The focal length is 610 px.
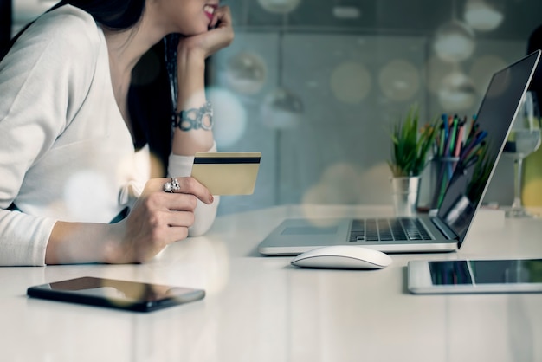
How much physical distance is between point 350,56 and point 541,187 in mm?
2081

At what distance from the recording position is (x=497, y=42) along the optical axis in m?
3.78

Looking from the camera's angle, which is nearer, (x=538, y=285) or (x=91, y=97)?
(x=538, y=285)

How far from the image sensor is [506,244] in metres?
1.16

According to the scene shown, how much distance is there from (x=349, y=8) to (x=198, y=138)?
265 cm

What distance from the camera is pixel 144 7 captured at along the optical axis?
145cm

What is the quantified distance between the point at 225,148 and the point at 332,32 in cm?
101

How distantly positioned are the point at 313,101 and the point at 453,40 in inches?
37.5

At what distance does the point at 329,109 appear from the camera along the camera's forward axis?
384 cm

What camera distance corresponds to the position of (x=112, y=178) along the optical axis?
4.20 feet

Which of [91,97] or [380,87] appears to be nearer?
[91,97]

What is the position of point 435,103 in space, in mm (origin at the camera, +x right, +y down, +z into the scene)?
(1027, -482, 3795)

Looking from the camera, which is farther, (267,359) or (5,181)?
(5,181)

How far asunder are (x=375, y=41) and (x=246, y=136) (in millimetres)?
1013

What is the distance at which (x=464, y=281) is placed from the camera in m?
0.68

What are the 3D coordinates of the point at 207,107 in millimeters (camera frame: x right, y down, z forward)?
(-162, -186, 1552)

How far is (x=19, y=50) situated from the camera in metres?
1.06

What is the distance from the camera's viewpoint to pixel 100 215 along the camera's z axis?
1297 millimetres

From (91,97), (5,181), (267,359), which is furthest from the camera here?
(91,97)

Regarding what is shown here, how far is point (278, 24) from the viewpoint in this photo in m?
3.89

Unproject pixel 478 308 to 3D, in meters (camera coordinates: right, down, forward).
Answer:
(0.20, 0.12, 0.59)

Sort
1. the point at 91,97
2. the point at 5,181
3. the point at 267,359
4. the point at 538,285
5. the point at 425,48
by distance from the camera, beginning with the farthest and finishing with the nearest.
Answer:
the point at 425,48, the point at 91,97, the point at 5,181, the point at 538,285, the point at 267,359

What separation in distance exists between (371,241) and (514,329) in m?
0.55
